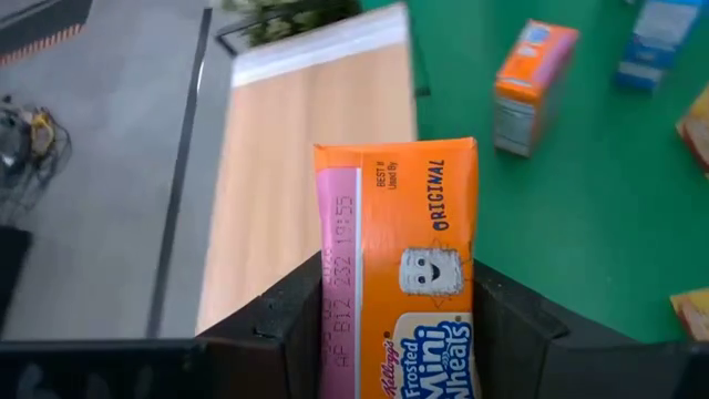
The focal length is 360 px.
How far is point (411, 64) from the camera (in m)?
0.320
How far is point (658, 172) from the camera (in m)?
0.353
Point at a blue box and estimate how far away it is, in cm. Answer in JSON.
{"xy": [659, 40], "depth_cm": 32.2}
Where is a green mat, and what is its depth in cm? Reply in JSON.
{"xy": [576, 211], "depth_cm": 36.7}
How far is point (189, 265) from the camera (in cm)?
157.3
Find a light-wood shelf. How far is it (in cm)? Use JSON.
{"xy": [299, 166], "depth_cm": 32.2}
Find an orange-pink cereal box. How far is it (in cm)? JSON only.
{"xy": [401, 266], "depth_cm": 7.9}
